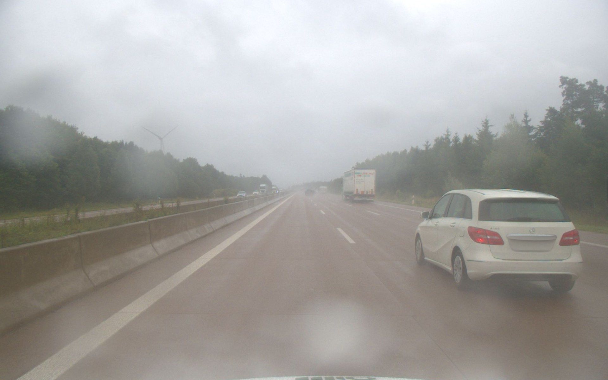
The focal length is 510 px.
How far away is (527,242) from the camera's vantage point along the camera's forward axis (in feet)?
20.2

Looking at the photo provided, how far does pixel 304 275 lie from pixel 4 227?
5.46 m

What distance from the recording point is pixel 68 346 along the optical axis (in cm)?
497

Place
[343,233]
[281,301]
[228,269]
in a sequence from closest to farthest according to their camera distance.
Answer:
1. [281,301]
2. [228,269]
3. [343,233]

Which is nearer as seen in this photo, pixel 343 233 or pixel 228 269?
pixel 228 269

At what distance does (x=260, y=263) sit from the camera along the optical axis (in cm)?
1057

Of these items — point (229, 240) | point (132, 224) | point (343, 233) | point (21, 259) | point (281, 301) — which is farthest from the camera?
point (343, 233)

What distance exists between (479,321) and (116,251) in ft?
20.1

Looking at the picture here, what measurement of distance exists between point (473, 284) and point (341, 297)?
189 cm

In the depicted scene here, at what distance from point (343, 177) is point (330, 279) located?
169ft

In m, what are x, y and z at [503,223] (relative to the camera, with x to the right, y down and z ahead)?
(2.37, 0.42, 6.22)

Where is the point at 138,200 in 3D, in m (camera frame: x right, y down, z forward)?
(-5.79, 0.45, 17.40)

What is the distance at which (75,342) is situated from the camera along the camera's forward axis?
5.09 m

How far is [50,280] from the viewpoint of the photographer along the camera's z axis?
6553 mm

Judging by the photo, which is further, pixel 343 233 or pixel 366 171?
pixel 366 171

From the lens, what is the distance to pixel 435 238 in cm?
952

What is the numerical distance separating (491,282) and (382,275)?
110 inches

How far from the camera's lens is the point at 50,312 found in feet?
20.2

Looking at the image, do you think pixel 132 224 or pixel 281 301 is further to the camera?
pixel 132 224

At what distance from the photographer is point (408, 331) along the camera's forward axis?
18.2 ft

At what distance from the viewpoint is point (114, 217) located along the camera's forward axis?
10.0 meters

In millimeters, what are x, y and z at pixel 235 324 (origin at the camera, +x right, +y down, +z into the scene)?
(-841, 1494, 5826)

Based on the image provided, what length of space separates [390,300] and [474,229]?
5.23ft
